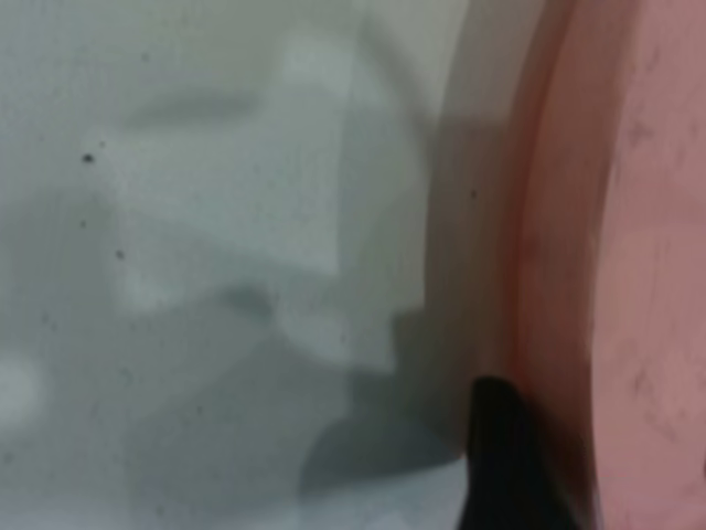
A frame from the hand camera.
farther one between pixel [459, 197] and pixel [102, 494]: pixel [459, 197]
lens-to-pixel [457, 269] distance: 13 cm
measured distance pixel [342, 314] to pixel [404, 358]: 2 cm
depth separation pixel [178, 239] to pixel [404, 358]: 3 cm
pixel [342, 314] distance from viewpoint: 12 cm
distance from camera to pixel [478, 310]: 14 cm
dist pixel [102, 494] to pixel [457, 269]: 7 cm
